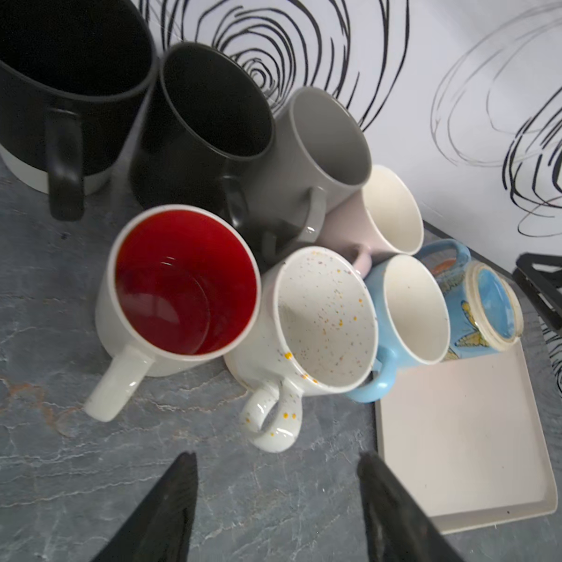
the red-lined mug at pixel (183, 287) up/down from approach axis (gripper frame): down by 2.2 cm
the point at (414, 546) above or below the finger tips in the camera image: below
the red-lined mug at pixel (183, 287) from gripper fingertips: 17.3 cm
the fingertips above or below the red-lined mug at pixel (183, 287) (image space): below
